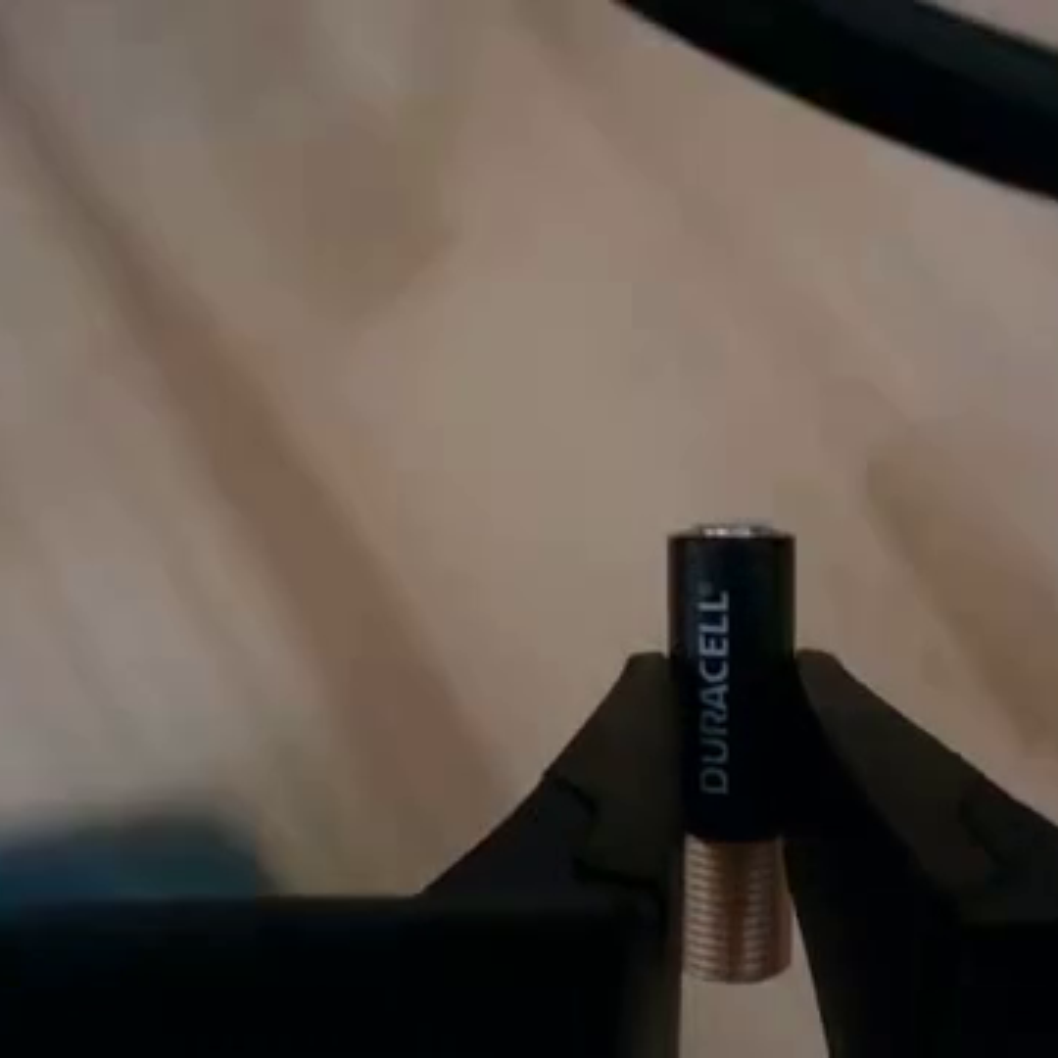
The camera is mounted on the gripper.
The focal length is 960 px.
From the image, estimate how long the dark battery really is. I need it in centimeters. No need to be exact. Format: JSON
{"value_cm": 3}
